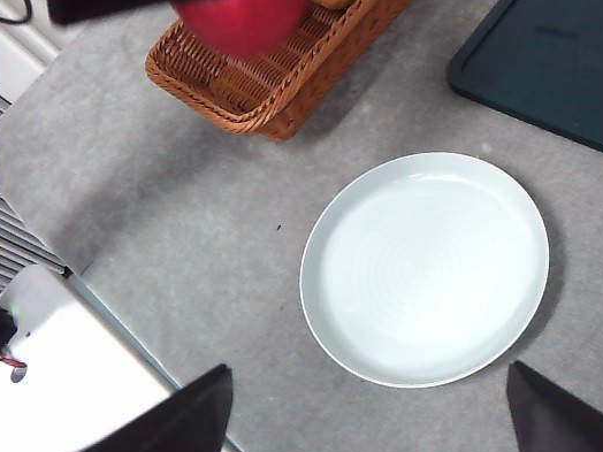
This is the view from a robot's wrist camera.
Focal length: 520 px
**Question:** Work out how far the gripper fingertips are from the plate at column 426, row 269. Answer in cm. Reply in plain English.
**Answer:** The gap is 27.0cm.

**Question:** What direction, left or right, puts the gripper in line with the tomato? Reply in plain English.
**Answer:** For the tomato, it's left.

**Question:** Before grasping, in my camera's picture, do I need to go up or down to point straight at the tomato? Reply in plain English.
**Answer:** It has to go up to point at the tomato.

**Question:** Is the gripper going to be short of the tomato even after moving 31cm in the direction it points?
**Answer:** No.

